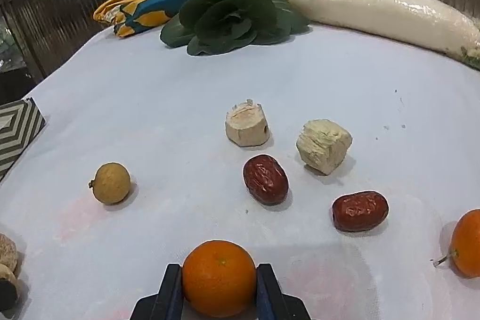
Subtracting the camera distance of the long white radish from that of the longan, is the result positive or negative? -> negative
To start with the leftmost of the two items in the image, which should the arm pick up, the long white radish or the orange at column 219, row 278? -> the orange
To move the view from the longan over to the orange at column 219, row 278, should the camera pan left or right? -> right
To spot the long white radish near the beginning of an edge-to-edge sweep of the photo, should the sweep begin at the left or right edge? -> right
If pixel rows were numbered from the bottom of the photo upward, which of the longan or the long white radish would sit on a lower-numbered row? -> the longan
Turn the image a quarter turn counterclockwise. Which of the orange at column 219, row 278 or the long white radish would then be further right? -> the orange
